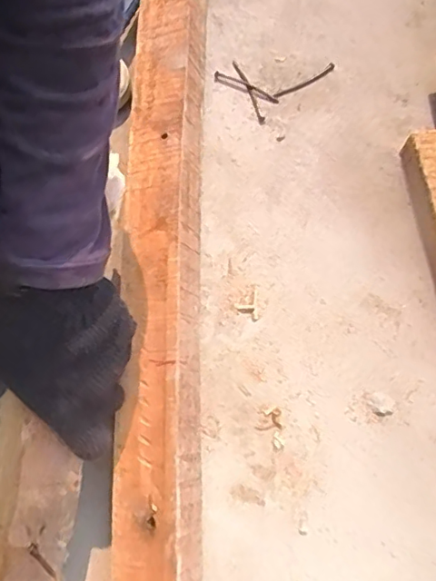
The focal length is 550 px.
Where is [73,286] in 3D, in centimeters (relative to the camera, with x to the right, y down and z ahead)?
(-8.3, -0.3, 30.6)

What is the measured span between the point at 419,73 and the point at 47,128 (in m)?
0.456

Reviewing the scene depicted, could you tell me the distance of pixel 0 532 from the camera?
0.355 m

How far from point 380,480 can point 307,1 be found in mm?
507

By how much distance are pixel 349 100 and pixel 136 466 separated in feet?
1.382

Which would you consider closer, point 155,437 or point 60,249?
point 60,249

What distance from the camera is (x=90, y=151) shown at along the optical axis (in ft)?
0.954

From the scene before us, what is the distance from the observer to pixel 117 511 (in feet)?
1.321

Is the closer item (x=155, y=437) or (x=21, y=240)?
(x=21, y=240)

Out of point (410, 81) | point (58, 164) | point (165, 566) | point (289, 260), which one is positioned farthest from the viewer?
point (410, 81)

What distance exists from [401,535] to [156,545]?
205 millimetres

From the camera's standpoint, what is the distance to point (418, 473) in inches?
18.93

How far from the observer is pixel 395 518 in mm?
473

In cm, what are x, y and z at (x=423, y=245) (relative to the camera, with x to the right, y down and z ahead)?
(18.8, -4.4, 52.6)

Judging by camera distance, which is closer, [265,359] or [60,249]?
[60,249]

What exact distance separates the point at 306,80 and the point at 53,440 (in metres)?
0.444

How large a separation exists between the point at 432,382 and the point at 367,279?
4.09 inches

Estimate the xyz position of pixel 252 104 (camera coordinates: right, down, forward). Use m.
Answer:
(0.035, -0.196, 0.565)

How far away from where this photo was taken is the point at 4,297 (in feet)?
0.973

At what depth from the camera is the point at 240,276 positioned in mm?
515

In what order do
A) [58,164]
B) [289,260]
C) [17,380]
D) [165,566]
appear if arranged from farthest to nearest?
[289,260], [165,566], [17,380], [58,164]

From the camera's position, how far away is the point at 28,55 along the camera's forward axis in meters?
0.251

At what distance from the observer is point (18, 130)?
27.0cm
